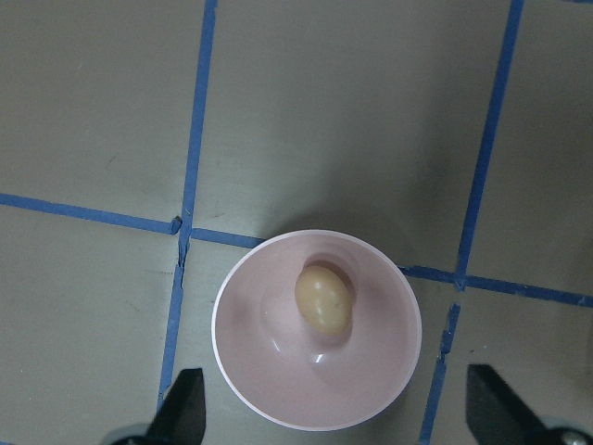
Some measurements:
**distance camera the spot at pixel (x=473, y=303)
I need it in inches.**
14.3 in

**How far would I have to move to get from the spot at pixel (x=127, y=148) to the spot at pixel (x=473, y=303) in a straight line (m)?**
0.321 m

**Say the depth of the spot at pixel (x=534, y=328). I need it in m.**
0.362 m

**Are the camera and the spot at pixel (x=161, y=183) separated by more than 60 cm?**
nope

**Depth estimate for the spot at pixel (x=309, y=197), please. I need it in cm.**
36.0 cm

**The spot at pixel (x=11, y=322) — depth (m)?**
0.385 m

